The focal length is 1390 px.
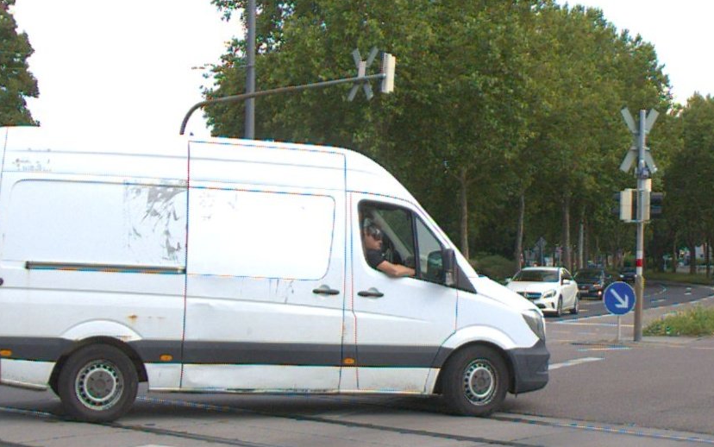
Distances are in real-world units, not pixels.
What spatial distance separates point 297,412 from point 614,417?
309 centimetres

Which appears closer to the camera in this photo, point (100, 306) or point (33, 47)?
point (100, 306)

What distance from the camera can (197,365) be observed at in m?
12.9

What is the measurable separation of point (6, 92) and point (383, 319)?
44.1m

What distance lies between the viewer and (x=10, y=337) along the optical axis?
12.5 metres

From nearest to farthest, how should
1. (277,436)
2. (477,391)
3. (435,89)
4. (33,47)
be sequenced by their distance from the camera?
1. (277,436)
2. (477,391)
3. (435,89)
4. (33,47)

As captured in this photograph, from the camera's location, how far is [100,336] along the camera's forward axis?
12.7 meters

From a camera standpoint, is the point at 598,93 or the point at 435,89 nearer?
the point at 435,89

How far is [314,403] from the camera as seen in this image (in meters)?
14.5

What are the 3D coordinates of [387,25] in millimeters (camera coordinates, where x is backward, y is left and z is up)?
(-45038, -1004, 6088)

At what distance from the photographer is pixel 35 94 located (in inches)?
2339

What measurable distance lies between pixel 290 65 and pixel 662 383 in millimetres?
29316

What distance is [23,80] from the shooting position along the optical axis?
5785cm

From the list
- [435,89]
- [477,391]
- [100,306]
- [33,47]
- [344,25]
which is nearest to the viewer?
[100,306]

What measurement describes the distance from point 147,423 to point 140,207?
73.8 inches

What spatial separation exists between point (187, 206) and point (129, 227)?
0.56 metres

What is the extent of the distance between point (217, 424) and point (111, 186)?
2.27 metres

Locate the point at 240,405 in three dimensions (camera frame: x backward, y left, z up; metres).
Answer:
(-14.35, 1.20, -1.77)

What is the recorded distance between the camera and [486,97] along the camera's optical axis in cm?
4627

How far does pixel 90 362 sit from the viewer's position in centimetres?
1268

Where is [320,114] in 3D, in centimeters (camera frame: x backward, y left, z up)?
(-4586, 120, 342)

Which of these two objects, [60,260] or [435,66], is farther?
[435,66]

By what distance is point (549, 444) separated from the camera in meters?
11.6
